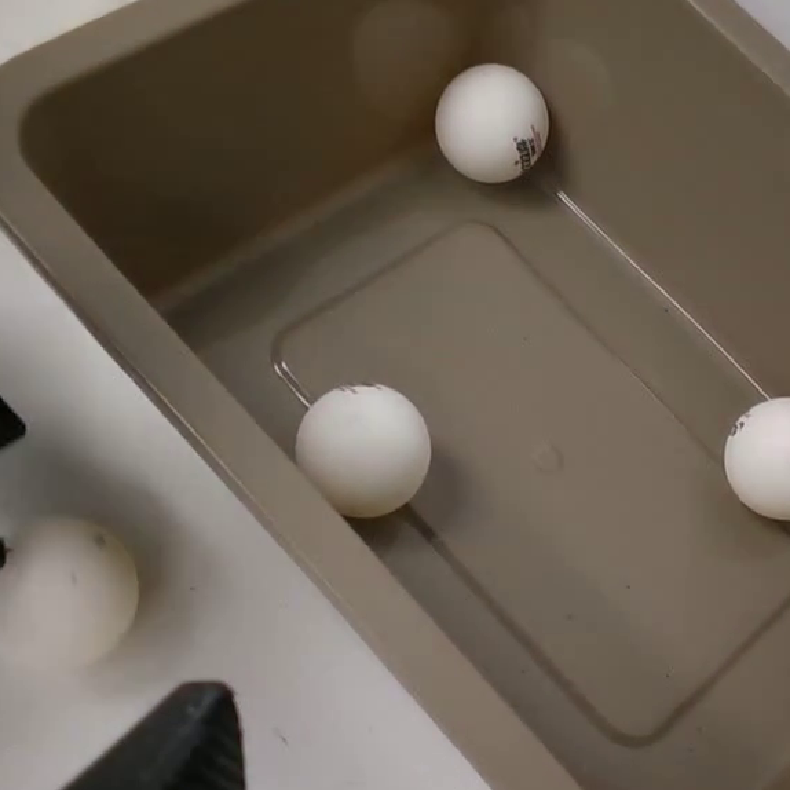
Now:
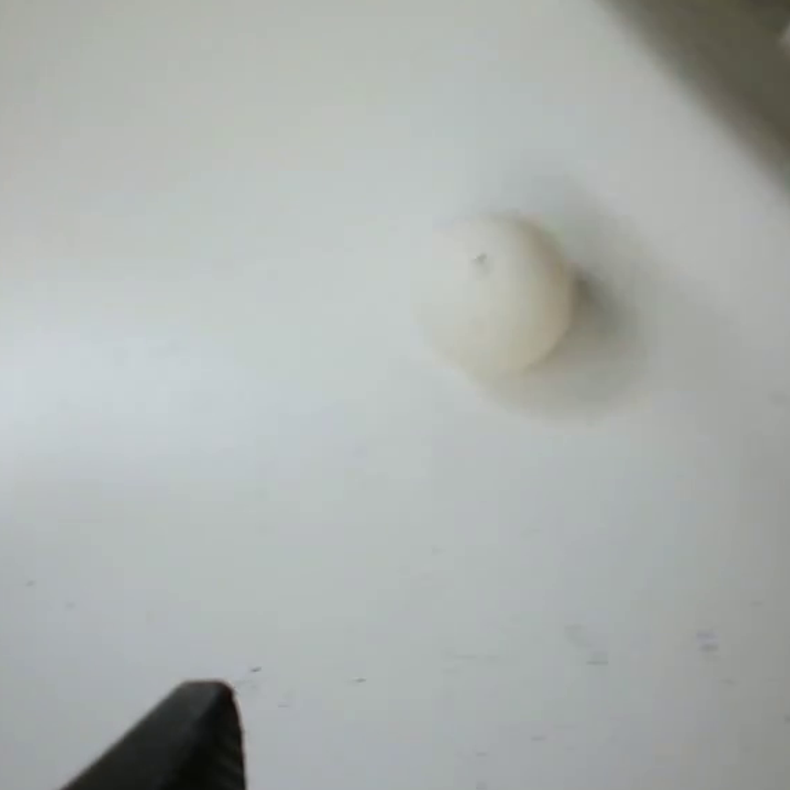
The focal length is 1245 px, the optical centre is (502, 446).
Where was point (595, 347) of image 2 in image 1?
[115, 684]
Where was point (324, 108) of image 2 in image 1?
out of view
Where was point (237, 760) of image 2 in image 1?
on the gripper
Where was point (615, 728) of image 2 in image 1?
out of view
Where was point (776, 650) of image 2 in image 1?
out of view
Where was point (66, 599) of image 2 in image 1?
out of view
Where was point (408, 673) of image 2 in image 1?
out of view
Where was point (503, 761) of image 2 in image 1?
out of view
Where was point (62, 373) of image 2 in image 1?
out of view
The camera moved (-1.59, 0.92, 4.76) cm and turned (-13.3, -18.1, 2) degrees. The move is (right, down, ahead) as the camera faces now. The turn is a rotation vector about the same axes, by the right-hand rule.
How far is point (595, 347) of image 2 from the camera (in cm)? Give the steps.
In image 1: (115, 684)
Lens distortion: small
Corrected for the turn = (115, 684) rotated by (13.3, 18.1, -2) degrees = (528, 392)
Shift in x = 528 - 595 = -67 px
Pixels from centre = 528 - 502 = 26 px
Depth = (focal length * move right - pixels from centre * move ahead) / shift = (1245 * (-1.59) - 26 * 4.76) / (-67) = (-1979.55 - 123.76) / (-67) = -2103.31 / (-67) = 31.4 cm
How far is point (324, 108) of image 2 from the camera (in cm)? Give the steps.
In image 1: out of view, so can't triangulate
Depth by eye ≈ 34.2 cm
